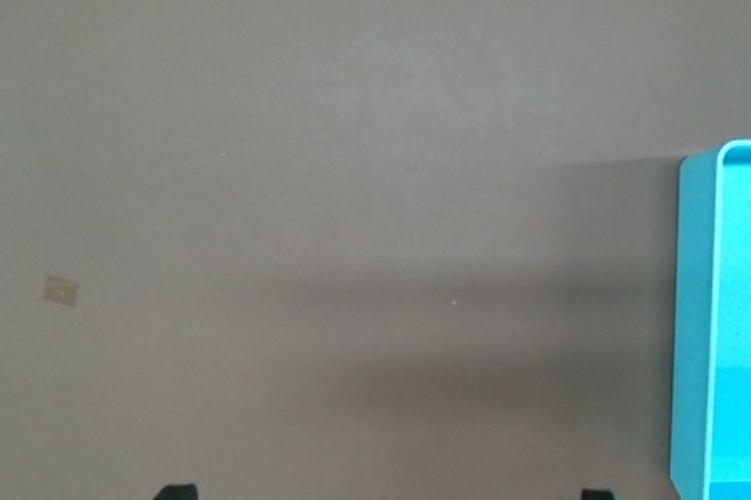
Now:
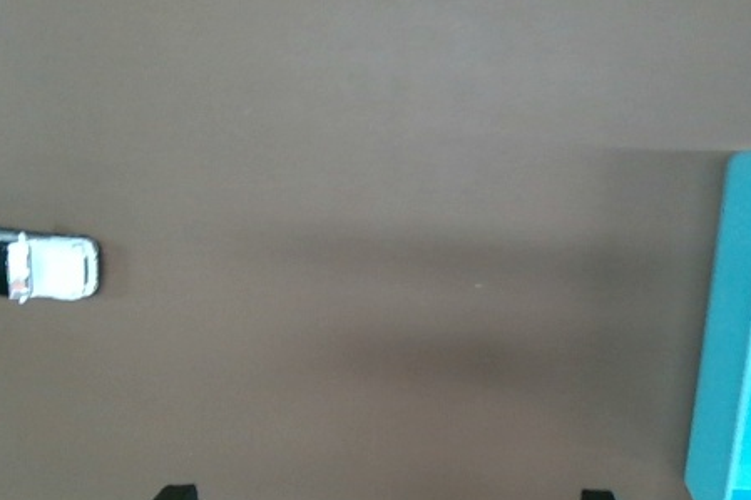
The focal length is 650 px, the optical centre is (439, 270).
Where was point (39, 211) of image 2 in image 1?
[31, 263]
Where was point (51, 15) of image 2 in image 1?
[33, 80]
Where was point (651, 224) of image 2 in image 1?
[612, 232]
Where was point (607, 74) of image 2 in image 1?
[557, 94]
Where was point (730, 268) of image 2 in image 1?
[689, 267]
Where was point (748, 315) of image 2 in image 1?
[707, 309]
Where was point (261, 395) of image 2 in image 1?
[254, 424]
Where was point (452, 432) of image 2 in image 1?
[440, 446]
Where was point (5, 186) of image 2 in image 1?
out of view
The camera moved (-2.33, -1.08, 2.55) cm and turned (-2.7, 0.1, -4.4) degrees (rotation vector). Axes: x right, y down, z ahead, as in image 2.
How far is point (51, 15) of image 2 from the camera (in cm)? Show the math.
Same point in image 1: (33, 80)
Lens distortion: small
Corrected for the turn = (33, 80) rotated by (2.7, -0.1, 4.4) degrees = (42, 15)
Parallax in x = 42 − 51 = -9 px, too small to triangulate
Estimated depth ≈ 51.2 cm
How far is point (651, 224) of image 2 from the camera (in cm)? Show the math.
Same point in image 1: (612, 232)
Lens distortion: small
Corrected for the turn = (612, 232) rotated by (2.7, -0.1, 4.4) degrees = (615, 215)
Parallax in x = 615 − 651 = -36 px
Pixels from centre = 615 − 439 = 176 px
Depth = (focal length × move right − pixels from centre × move ahead) ÷ parallax = (650 × (-2.33) − 176 × 2.55) ÷ (-36) = (-1514.5 − 448.8) ÷ (-36) = -1963.3 ÷ (-36) = 54.5 cm
